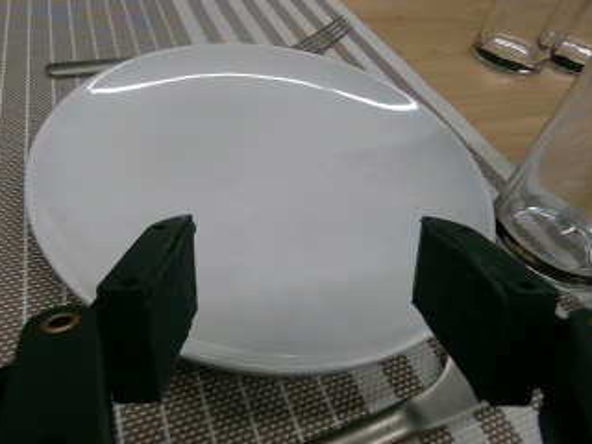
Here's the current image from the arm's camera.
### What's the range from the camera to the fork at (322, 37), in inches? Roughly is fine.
Close to 12 inches.

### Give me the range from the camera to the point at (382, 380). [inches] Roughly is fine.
The point at (382, 380) sits about 6 inches away.

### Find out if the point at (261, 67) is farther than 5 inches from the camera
yes

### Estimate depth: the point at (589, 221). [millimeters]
Maybe 164 millimeters.

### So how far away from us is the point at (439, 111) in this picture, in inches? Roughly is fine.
Around 11 inches.

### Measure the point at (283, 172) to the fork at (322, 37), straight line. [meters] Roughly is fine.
My estimate is 0.16 meters.

